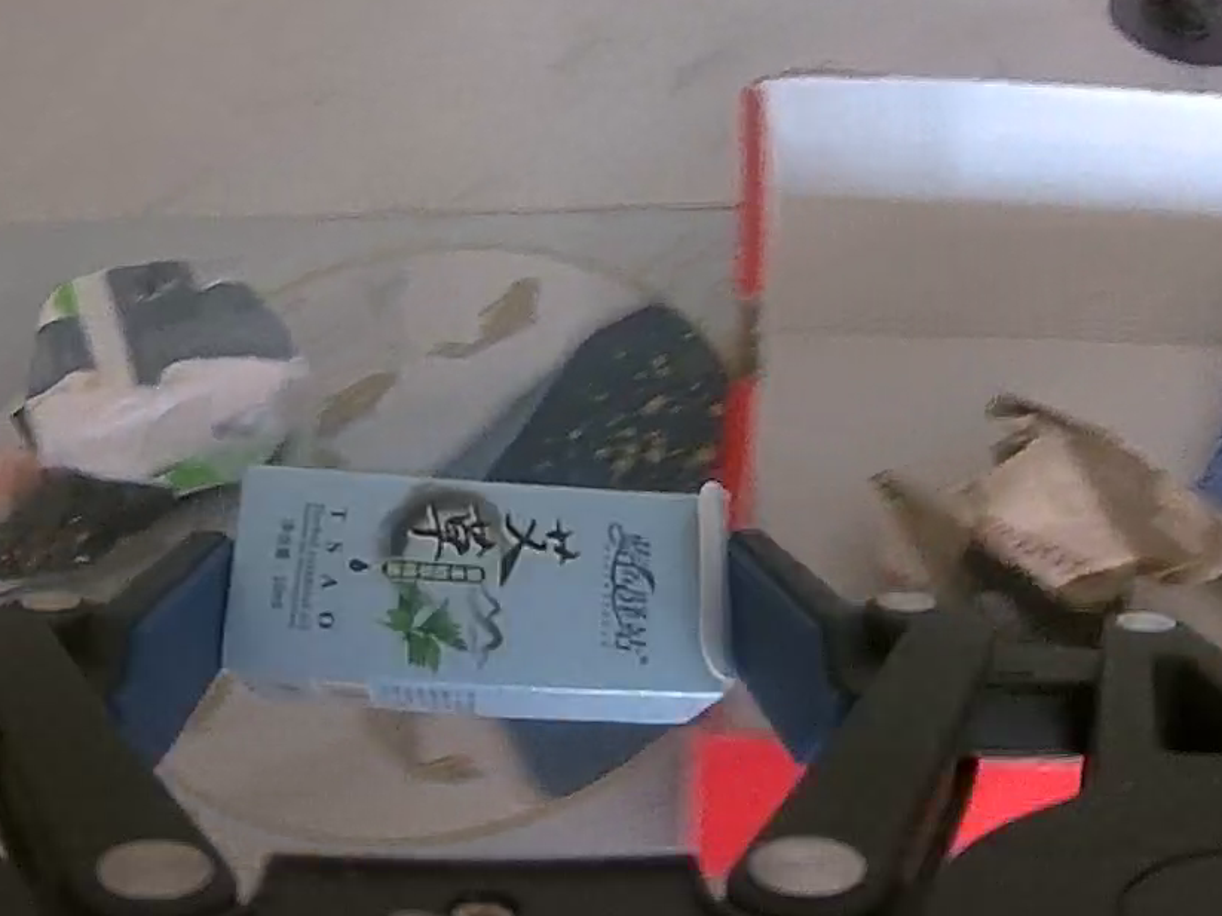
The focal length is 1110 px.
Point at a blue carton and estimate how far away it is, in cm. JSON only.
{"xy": [422, 594], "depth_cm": 12.9}
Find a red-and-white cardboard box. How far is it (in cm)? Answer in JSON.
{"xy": [942, 247], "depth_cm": 35.7}
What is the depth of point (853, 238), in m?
0.362
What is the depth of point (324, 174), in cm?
51.6
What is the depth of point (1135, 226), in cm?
33.1
